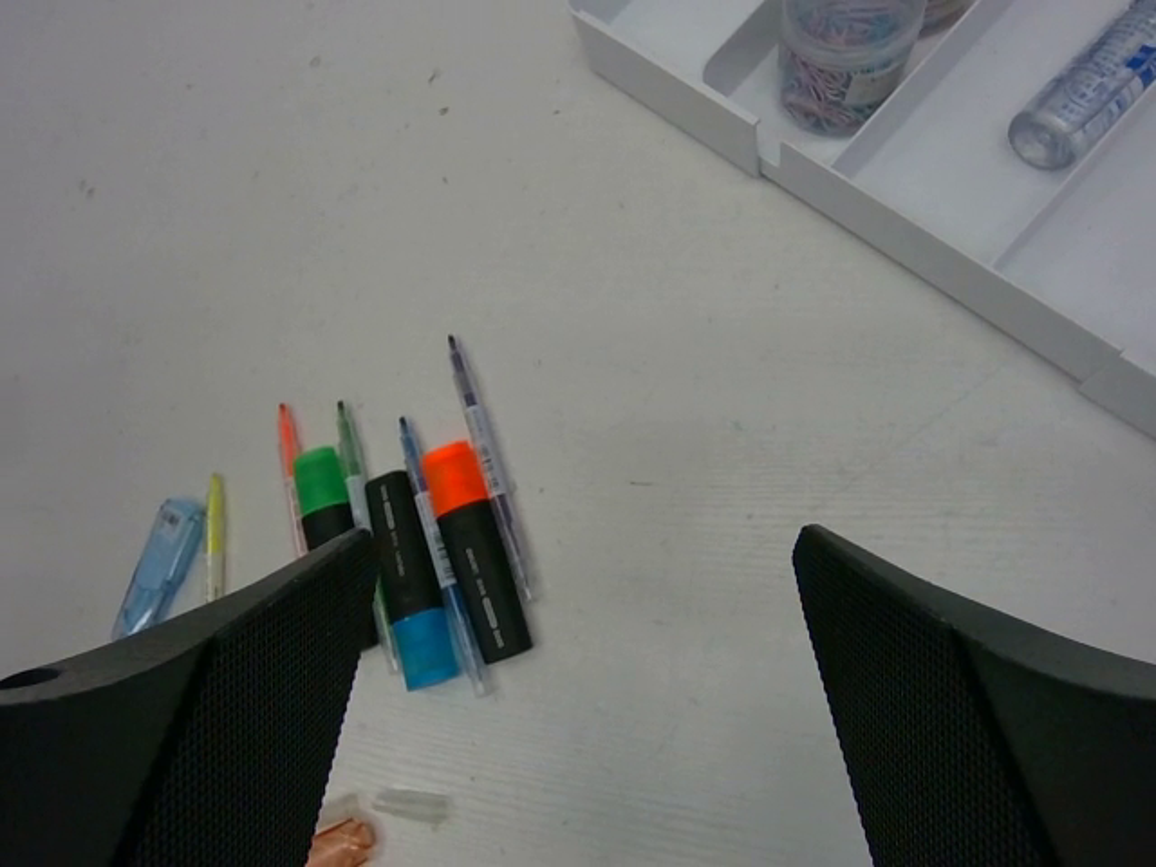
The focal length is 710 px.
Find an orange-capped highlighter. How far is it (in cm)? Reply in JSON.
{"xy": [466, 522], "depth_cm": 33.4}
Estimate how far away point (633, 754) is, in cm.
30.5
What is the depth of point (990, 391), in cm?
30.3
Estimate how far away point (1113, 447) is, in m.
0.286
